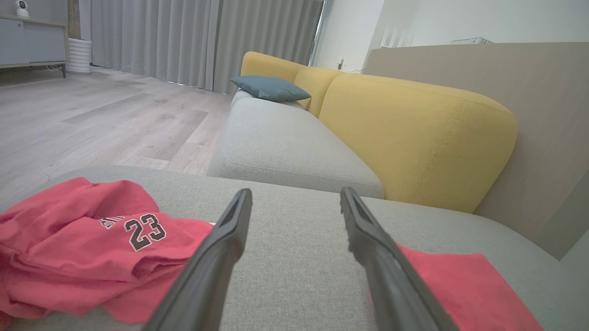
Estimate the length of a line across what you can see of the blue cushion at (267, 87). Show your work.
True span: about 66.0 cm
Endpoints: (230, 79), (310, 96)
Span in the image = sqrt((310 - 230)^2 + (96 - 79)^2) = 82 px
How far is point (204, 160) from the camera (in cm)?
129.9
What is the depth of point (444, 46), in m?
1.045
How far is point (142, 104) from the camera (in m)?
1.974
